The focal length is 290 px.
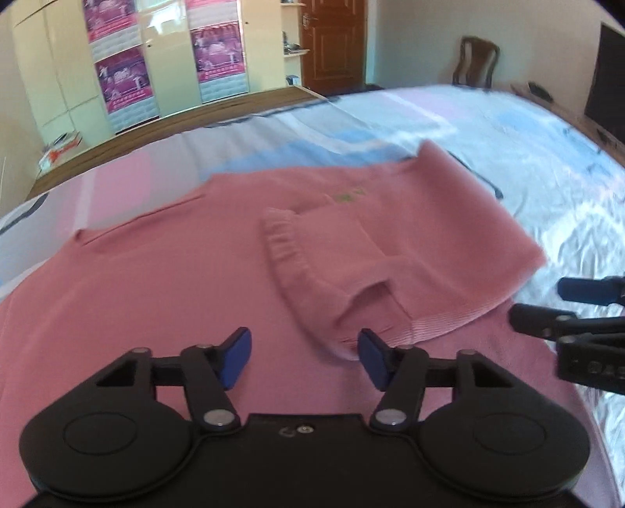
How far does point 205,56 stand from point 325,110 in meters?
2.006

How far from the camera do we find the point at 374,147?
0.332 m

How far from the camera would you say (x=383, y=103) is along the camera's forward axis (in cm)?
44.5

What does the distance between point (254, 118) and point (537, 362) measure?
46.6 cm

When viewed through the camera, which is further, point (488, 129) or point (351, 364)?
point (488, 129)

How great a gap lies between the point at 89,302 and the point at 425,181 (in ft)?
1.057

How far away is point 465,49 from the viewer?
5.297 feet

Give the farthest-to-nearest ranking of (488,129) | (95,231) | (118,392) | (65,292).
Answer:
(488,129)
(95,231)
(65,292)
(118,392)

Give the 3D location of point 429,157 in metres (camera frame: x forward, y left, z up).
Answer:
(0.260, -0.123, 0.109)

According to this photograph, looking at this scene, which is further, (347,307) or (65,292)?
(65,292)

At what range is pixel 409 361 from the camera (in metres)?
0.089

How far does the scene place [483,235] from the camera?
0.197m

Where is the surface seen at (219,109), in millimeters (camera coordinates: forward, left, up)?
(1509, 527, 939)

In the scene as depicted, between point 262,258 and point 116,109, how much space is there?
2306 mm

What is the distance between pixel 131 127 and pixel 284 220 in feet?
7.561

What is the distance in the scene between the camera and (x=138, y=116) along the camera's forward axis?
174.3cm

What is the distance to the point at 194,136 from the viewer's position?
38.1cm

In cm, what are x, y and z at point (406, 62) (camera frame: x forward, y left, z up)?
(230.5, -102.0, 208.3)

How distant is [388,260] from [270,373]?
108 mm

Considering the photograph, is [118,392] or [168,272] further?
[168,272]

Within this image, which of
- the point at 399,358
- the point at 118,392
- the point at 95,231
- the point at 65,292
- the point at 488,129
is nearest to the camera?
the point at 118,392

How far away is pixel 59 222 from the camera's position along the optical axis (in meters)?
0.280

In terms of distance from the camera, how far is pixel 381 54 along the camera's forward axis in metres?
2.552
